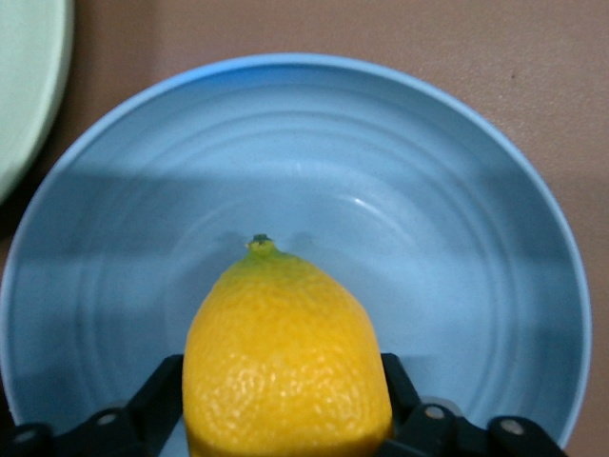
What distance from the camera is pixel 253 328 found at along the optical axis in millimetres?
93

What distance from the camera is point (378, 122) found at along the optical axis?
0.390ft

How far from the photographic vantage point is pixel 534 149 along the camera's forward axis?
0.446ft

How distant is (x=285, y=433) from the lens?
8.3 centimetres

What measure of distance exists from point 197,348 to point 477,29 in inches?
5.50

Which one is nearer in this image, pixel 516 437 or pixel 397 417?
pixel 516 437

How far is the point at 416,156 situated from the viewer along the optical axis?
0.399ft

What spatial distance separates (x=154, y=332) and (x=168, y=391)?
0.022 metres

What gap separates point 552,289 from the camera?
12.3 centimetres

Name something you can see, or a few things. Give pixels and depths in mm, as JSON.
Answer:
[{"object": "lemon", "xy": [286, 362], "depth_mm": 88}]

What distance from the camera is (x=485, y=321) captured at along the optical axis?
134 mm

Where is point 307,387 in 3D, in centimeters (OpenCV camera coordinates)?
(0.0, 3.7, 8.6)

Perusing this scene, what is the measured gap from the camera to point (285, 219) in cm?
13.1

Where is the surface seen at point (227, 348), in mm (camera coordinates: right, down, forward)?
(-20, 30, 92)

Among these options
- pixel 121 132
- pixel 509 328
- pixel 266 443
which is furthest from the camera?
pixel 509 328

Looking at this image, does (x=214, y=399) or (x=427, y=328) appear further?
(x=427, y=328)

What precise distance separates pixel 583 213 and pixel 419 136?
7.7 centimetres

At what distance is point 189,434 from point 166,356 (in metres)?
0.050
